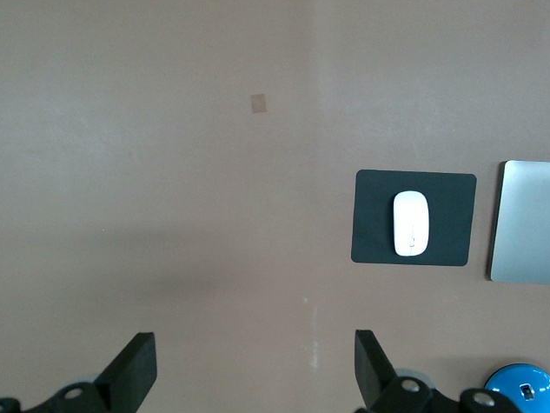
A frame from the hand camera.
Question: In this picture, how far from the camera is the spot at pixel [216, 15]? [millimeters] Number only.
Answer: 542

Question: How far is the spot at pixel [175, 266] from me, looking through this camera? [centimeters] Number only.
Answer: 59.4

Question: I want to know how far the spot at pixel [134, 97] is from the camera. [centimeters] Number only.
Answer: 56.0

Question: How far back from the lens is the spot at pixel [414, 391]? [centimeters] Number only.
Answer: 9.9

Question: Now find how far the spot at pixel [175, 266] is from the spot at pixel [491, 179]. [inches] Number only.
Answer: 22.4

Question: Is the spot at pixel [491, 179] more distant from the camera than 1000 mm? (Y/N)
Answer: N

